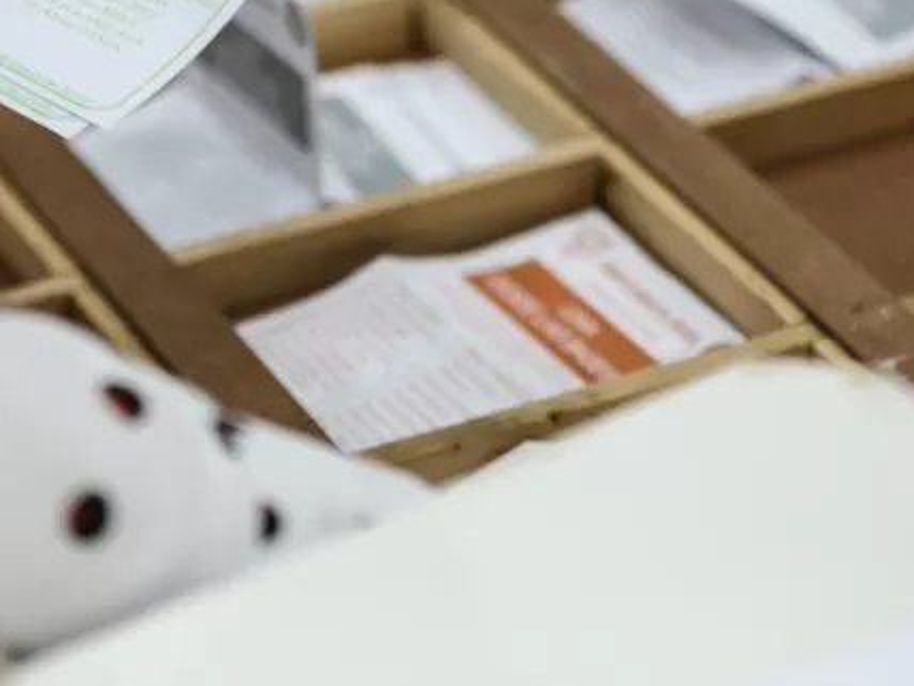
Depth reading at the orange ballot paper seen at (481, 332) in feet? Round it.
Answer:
4
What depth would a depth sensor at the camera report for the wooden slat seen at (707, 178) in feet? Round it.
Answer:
4
